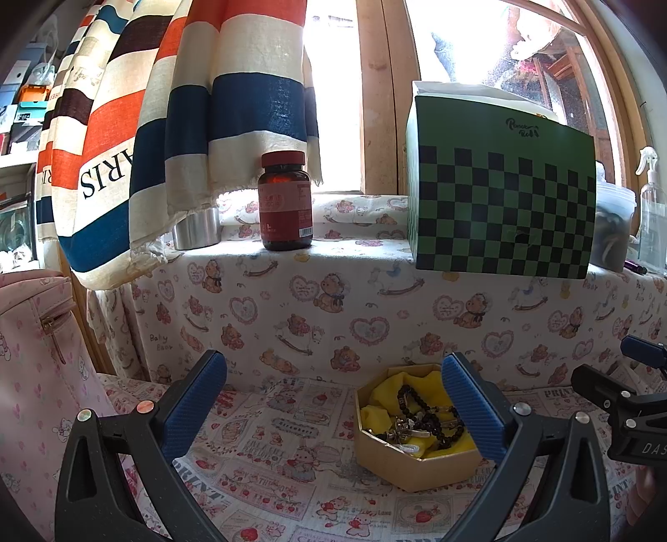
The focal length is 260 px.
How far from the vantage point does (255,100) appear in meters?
0.184

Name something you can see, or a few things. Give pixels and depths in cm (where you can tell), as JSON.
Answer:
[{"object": "dark bead bracelet", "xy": [421, 411]}, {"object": "small tan octagonal box", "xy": [411, 463], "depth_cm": 12.5}]

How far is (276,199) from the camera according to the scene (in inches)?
9.41

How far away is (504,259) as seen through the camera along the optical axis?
0.166 m

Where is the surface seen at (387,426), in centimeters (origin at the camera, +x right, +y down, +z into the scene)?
(4.2, 11.3, 16.8)

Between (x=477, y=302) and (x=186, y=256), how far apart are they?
0.313 metres

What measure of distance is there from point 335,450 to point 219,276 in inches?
8.14

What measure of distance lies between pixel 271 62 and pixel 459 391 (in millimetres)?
283

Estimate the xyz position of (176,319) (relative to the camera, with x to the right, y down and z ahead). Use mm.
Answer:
(-211, 55, 299)

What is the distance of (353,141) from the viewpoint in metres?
0.357

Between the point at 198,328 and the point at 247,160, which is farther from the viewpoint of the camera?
the point at 198,328

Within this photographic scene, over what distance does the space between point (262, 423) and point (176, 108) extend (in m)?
0.291

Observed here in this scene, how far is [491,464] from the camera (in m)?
0.136

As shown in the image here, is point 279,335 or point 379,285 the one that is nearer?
point 379,285

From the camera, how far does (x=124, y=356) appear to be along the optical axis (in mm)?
321

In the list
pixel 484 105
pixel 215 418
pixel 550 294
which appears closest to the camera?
pixel 484 105

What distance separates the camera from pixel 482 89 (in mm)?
159

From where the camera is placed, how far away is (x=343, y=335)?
0.800 ft
